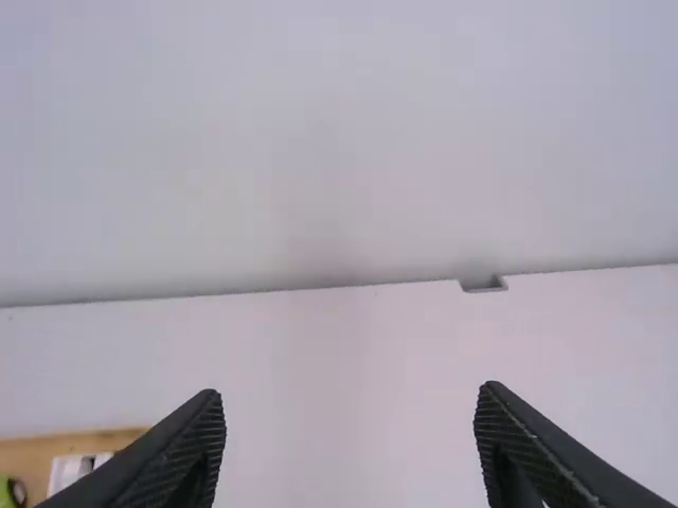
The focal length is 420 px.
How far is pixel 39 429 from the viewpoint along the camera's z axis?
0.414 meters

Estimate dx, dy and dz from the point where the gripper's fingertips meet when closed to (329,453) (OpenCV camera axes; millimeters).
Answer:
(-18, 155, 303)

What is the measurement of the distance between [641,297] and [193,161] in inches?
24.55

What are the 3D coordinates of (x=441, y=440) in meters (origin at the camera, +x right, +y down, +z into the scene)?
(0.092, 0.182, 0.409)

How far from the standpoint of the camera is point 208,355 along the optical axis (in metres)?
0.491

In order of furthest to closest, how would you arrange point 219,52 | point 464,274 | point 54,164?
1. point 464,274
2. point 54,164
3. point 219,52

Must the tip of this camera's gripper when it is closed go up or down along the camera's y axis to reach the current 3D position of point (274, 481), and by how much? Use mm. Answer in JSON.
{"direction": "down", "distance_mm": 170}

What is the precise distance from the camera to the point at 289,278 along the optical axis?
0.603m

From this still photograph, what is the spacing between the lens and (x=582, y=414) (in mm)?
433

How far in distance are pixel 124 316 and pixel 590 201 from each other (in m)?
0.654

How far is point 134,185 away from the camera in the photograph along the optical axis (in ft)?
1.621

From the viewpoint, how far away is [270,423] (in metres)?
0.422

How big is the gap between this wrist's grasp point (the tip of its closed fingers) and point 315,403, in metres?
0.368

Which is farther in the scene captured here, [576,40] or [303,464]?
[576,40]

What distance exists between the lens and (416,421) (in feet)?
1.393

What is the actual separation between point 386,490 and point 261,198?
0.354m

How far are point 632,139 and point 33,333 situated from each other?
2.627 feet

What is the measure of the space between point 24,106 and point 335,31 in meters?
0.333

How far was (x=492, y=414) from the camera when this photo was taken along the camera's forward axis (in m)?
0.085

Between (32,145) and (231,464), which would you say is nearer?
(231,464)

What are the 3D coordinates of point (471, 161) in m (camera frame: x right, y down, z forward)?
(0.156, -0.122, 0.522)

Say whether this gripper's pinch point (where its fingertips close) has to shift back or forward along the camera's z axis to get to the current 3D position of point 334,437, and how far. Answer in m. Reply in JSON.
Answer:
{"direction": "forward", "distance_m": 0.316}

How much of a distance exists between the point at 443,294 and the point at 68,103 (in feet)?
1.644

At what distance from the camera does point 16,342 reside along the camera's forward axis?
50.3cm

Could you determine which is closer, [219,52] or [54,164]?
[219,52]

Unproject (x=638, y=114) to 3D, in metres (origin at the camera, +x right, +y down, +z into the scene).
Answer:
(0.359, -0.177, 0.506)

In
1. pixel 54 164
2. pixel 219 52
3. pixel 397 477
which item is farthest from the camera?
pixel 54 164
